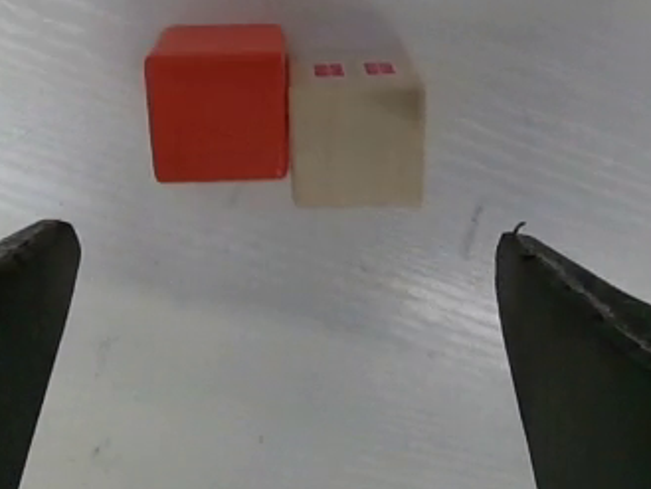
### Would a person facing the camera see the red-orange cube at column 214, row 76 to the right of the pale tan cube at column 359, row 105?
Yes.

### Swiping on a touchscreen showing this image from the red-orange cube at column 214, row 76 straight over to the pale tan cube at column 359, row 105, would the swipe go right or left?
Right.

